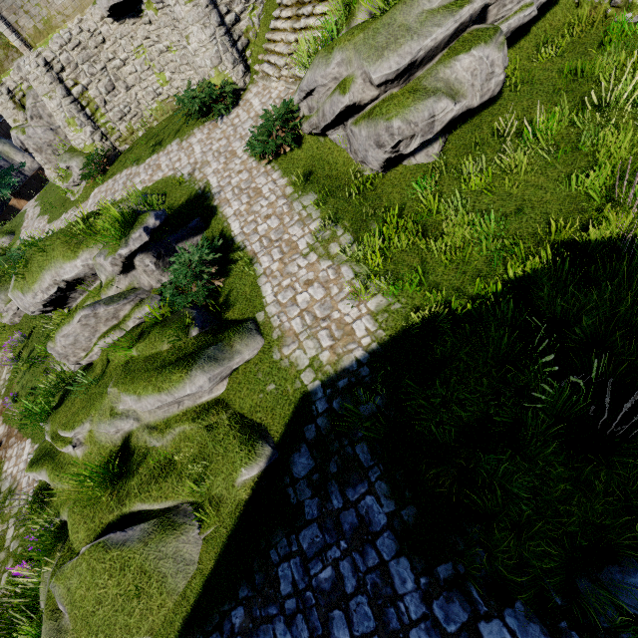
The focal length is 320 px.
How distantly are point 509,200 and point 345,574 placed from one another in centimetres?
677

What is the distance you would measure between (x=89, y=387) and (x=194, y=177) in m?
7.56

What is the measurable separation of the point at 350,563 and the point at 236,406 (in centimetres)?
320

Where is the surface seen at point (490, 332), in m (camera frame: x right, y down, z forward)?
(2.57, 0.20, 4.77)

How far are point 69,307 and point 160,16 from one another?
1239cm

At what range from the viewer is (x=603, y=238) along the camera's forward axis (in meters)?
4.92

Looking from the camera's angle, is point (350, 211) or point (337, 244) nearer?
point (337, 244)

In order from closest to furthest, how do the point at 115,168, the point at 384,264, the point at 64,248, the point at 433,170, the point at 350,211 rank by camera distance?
1. the point at 384,264
2. the point at 433,170
3. the point at 350,211
4. the point at 64,248
5. the point at 115,168

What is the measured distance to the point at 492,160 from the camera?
6773 millimetres

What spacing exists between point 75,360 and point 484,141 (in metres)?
11.6

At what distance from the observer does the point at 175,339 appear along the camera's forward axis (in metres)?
6.41

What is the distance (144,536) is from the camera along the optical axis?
5.19 m

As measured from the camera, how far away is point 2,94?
16.1 meters

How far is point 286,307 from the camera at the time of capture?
680cm

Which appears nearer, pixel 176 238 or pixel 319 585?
pixel 319 585

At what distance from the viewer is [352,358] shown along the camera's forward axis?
18.6 feet

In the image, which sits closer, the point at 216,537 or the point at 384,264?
the point at 216,537

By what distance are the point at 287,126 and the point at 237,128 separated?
354cm

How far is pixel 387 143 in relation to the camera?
677 centimetres

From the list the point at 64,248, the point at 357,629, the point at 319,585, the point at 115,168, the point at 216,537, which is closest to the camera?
the point at 357,629

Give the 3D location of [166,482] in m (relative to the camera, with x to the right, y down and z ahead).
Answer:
(-2.73, 2.94, 5.72)

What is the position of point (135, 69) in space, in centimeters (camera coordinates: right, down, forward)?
(-860, -1168, 1492)

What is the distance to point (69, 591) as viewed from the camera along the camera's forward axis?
202 inches
